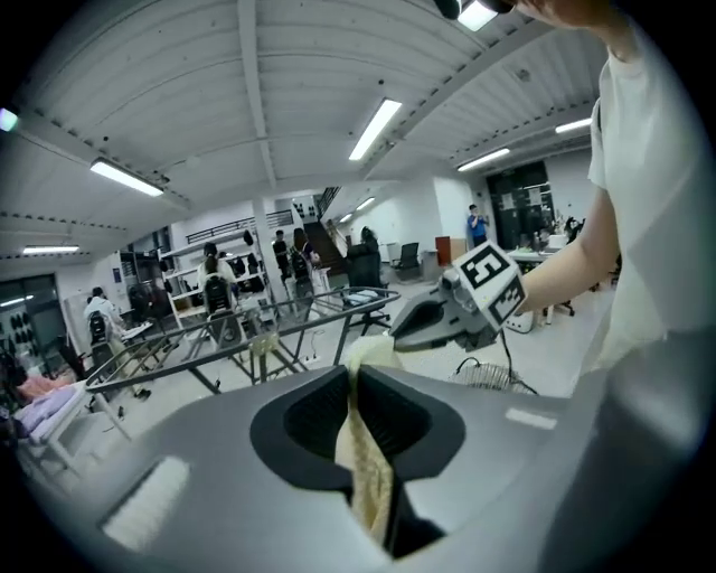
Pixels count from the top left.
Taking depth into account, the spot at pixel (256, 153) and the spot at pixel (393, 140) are 2.11 m apart.
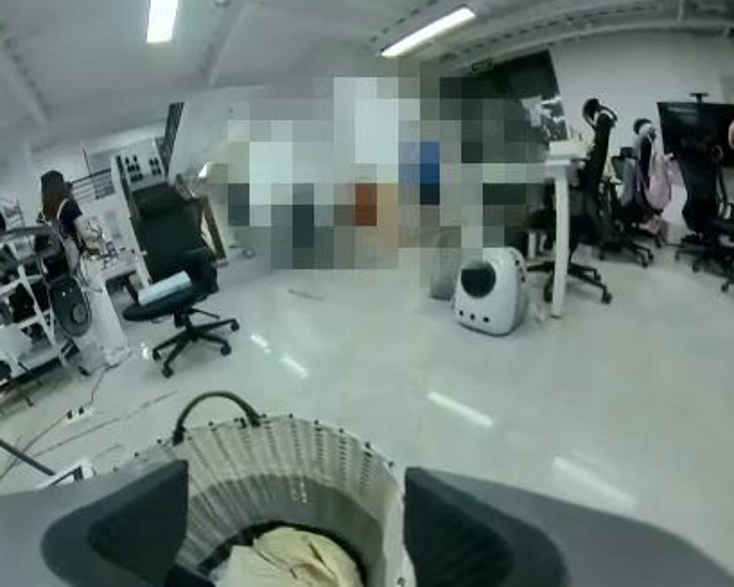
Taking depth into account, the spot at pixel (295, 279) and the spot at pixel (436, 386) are 2.39 m apart.
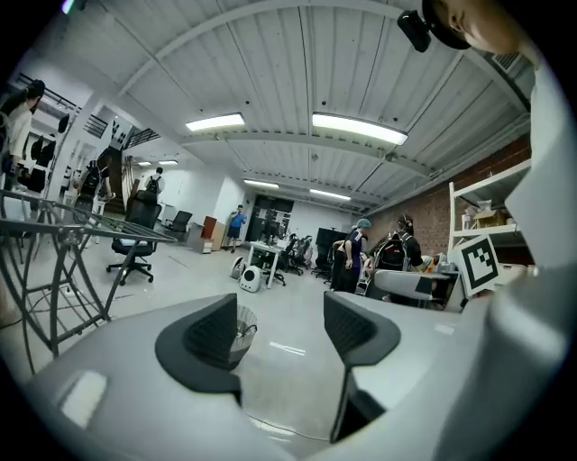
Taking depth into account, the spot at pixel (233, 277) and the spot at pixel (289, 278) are 1.45 m apart.
